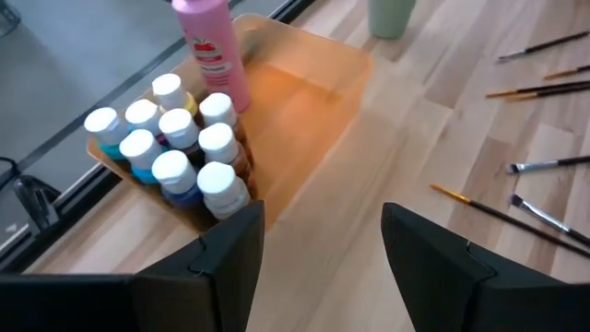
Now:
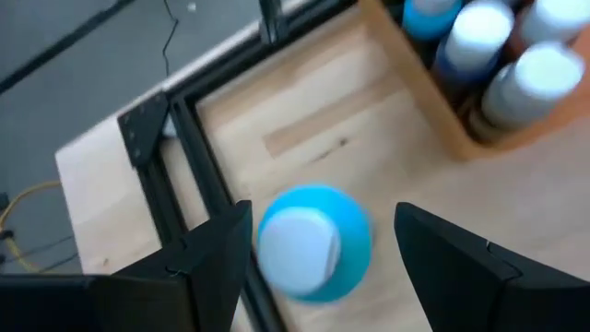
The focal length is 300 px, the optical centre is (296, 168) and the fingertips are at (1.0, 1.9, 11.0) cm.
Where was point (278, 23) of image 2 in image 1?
[47, 213]
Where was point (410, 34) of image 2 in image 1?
[144, 183]
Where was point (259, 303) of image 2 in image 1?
out of view
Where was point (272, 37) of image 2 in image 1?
[42, 227]
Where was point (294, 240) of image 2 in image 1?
out of view
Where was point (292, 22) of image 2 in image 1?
[65, 208]
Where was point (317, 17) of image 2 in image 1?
[87, 197]
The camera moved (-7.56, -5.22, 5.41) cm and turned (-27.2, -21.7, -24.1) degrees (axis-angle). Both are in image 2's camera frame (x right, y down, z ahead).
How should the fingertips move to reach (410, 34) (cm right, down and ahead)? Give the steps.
Match in image 1: (144, 183)
Lens distortion: small
Without the rotation = (144, 183) rotated by (27.2, 21.7, 24.1) degrees = (295, -2)
Disparity in x = 295 - 410 = -115 px
Pixels from centre = 295 - 296 = -1 px
Depth = (focal length · move right - pixels from centre · move ahead) / disparity = (300 · (-7.56) - (-1) · 5.41) / (-115) = (-2268 - (-5.41)) / (-115) = -2262.59 / (-115) = 19.7 cm
Right of the camera ≈ 7.6 cm
Down from the camera ≈ -8.9 cm
Offset = (right, down, depth) - fingertips = (7.6, -8.9, 19.7) - (1.0, 1.9, 11.0) = (6.6, -10.8, 8.7) cm
Between the fingers? no
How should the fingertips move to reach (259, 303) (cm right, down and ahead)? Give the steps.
Match in image 1: out of view, so can't triangulate
Depth ≈ 24.6 cm
Right of the camera = (x - centre x) · depth / focal length = (259 - 296) · 24.6 / 300 = -3.0 cm
Down from the camera = (y - centre y) · depth / focal length = (303 - 168) · 24.6 / 300 = 11.1 cm
Offset = (right, down, depth) - fingertips = (-3.0, 11.1, 24.6) - (1.0, 1.9, 11.0) = (-4.0, 9.2, 13.6) cm
Between the fingers? no
